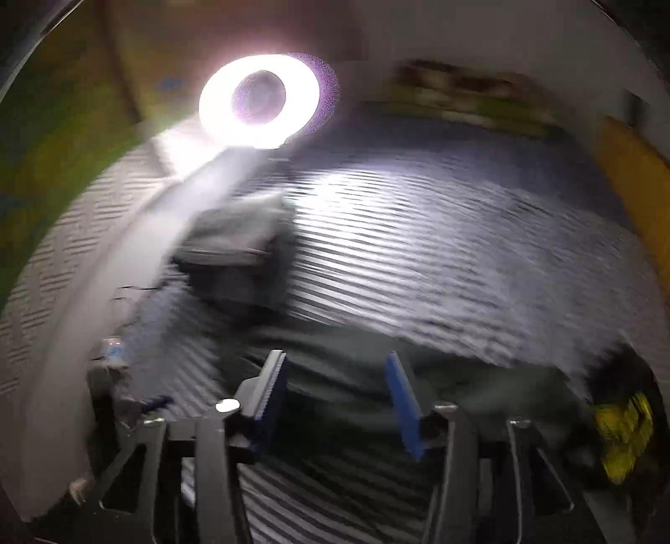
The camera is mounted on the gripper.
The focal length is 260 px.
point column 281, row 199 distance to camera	467 millimetres.
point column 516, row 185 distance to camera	541 millimetres.
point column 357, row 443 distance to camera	281 millimetres.
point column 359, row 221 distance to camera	566 millimetres.
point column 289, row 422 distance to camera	318 millimetres.
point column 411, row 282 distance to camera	432 millimetres.
